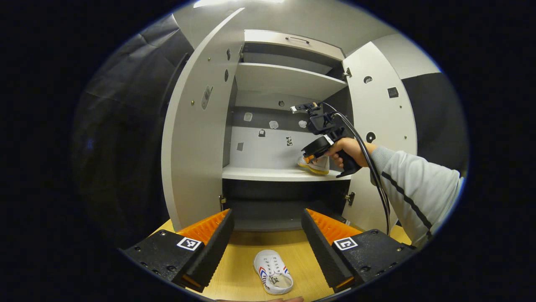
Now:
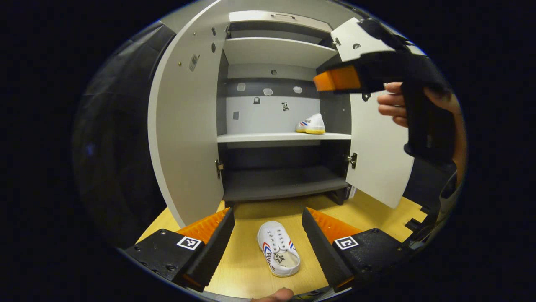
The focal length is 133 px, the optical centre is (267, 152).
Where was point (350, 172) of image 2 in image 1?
[346, 208]
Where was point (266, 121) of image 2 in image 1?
[269, 154]
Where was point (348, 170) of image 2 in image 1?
[345, 206]
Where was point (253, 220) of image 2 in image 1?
[251, 247]
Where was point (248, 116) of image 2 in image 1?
[252, 148]
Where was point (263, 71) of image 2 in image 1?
[271, 101]
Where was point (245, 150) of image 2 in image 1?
[246, 181]
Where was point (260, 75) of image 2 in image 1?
[268, 106]
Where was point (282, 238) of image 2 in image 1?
[277, 264]
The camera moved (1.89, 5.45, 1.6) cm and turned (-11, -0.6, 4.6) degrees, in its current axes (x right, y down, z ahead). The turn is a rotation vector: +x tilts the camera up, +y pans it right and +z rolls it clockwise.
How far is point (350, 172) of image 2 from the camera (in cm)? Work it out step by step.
Same point in image 1: (346, 208)
Lens distortion: too large to triangulate
Depth ≈ 41.1 cm
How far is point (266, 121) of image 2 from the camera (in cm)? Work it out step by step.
Same point in image 1: (269, 154)
Lens distortion: small
Without the rotation = (269, 154) rotated by (11, 0.6, -4.6) degrees = (270, 128)
Parallax in y = 128 - 121 = 7 px, too small to triangulate
Depth ≈ 62.9 cm
